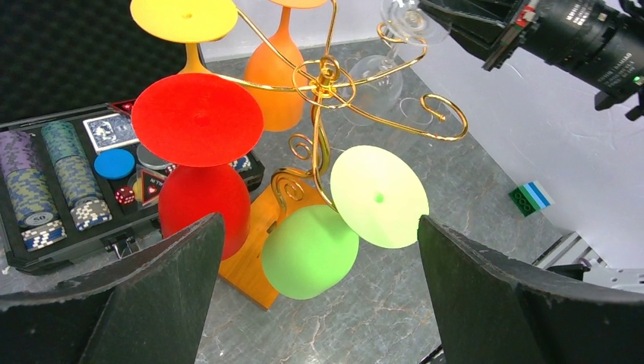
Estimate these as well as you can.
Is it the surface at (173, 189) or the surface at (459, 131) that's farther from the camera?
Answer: The surface at (459, 131).
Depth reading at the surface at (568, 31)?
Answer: About 28 cm.
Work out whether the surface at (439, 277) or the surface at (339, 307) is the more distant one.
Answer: The surface at (339, 307).
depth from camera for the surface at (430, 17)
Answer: About 31 cm.
